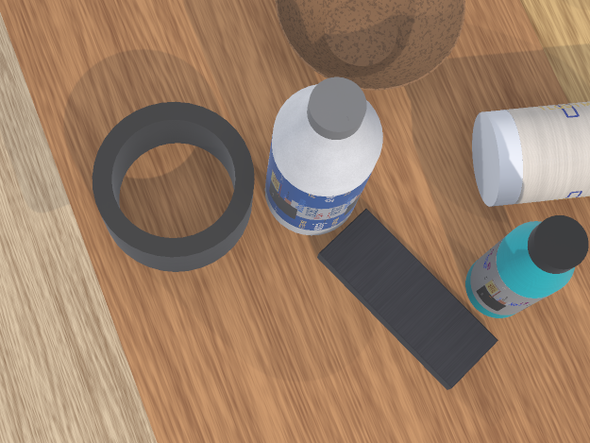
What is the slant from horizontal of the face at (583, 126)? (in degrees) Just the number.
13

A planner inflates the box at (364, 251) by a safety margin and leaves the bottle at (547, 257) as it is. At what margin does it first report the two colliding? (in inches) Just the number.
0.3

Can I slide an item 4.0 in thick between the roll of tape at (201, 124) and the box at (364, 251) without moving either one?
No.

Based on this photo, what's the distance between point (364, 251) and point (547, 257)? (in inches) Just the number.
5.8

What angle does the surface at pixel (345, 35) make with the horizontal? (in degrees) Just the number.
0

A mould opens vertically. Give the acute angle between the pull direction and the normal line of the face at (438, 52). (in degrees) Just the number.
59

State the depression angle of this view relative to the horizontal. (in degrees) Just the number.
76

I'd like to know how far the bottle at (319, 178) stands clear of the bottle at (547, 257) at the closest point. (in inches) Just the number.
3.4

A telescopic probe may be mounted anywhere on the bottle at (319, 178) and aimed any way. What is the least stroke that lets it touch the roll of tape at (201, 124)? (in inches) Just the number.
0.3

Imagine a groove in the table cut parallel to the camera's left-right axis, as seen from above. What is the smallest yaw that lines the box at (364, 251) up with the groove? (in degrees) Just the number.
46

